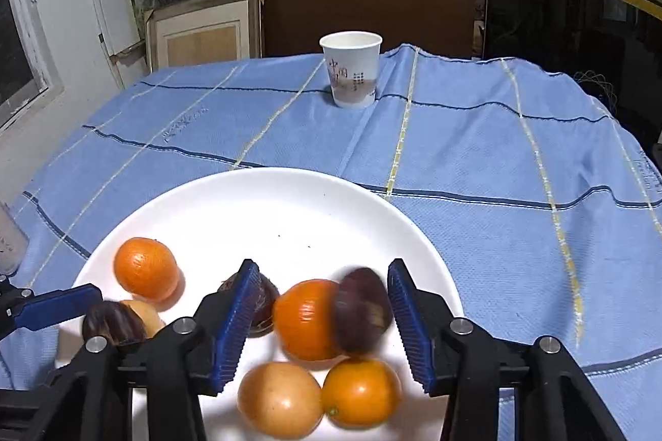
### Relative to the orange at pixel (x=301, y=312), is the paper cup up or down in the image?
up

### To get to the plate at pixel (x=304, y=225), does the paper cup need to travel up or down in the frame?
down

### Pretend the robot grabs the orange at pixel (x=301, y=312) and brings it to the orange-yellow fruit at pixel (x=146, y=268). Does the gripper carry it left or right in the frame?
left

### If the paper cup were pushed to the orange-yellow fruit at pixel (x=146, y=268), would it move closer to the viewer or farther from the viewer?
closer

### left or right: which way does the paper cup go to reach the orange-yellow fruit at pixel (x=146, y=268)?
left

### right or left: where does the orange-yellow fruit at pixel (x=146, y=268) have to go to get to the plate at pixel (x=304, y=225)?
right

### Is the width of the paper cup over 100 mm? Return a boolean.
false

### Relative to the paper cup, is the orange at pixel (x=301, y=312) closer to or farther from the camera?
closer

